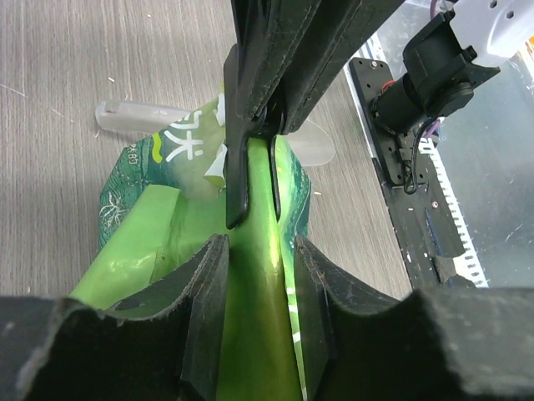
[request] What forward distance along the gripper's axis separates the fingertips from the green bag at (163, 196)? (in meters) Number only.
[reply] 0.025
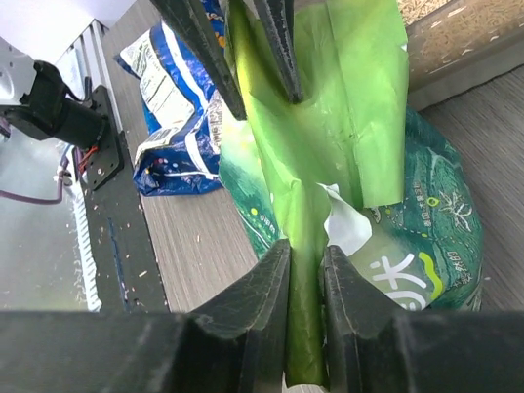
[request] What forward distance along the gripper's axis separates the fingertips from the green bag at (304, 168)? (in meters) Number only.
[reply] 0.031
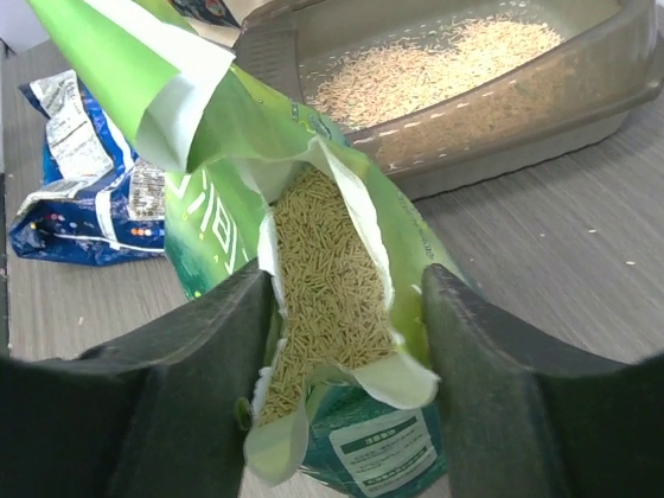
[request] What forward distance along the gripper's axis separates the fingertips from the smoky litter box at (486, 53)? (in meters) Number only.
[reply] 0.343
